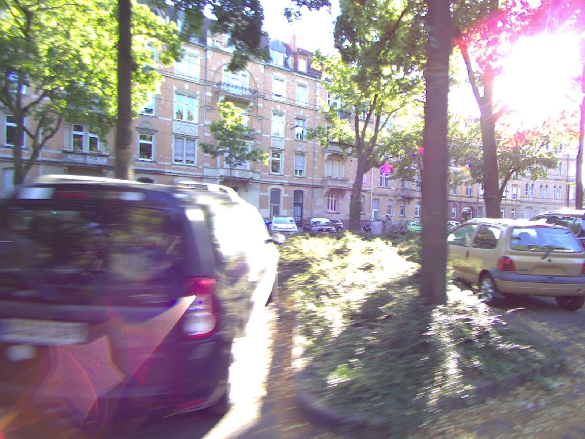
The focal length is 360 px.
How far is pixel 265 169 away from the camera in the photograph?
37.8 m

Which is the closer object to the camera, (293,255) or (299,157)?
(293,255)

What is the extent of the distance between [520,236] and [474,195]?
5690cm

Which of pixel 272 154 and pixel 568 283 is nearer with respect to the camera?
pixel 568 283

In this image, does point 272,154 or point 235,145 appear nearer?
point 235,145

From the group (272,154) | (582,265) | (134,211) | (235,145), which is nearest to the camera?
(134,211)

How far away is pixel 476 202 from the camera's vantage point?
57.9 m

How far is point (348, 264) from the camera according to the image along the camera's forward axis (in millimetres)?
6213

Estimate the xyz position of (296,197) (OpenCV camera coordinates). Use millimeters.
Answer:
(473, -2423, 41867)

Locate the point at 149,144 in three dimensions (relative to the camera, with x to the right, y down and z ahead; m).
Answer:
(-12.45, -6.28, 32.06)

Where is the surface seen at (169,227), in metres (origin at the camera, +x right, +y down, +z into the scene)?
(-0.71, 0.05, 2.11)

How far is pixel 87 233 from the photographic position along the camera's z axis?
2.10 metres

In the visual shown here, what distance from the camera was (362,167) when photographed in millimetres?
26019

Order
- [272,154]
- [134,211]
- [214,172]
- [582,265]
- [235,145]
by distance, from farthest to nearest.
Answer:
1. [272,154]
2. [214,172]
3. [235,145]
4. [582,265]
5. [134,211]

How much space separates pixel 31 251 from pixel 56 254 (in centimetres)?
19

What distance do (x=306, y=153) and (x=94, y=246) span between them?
39.2 m

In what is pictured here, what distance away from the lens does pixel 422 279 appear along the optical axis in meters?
3.67

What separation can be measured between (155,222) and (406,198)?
4991 cm

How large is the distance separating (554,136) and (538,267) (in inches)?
1435

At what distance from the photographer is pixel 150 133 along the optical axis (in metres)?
32.1

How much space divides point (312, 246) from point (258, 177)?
96.9ft

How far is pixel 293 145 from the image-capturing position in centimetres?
3954

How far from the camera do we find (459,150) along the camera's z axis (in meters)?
30.4
